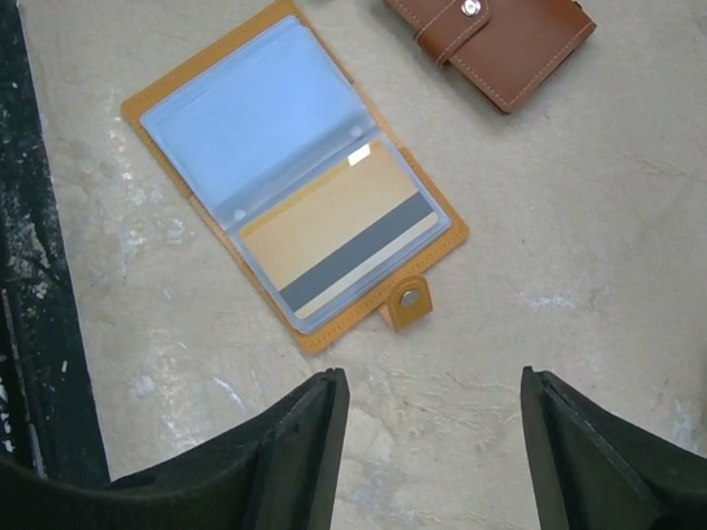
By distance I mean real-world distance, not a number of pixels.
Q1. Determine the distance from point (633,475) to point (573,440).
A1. Just about 0.8 in.

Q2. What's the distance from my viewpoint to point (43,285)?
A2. Approximately 12.2 in.

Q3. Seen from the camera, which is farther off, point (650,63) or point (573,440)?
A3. Point (650,63).

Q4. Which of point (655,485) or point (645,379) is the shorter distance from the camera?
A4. point (655,485)

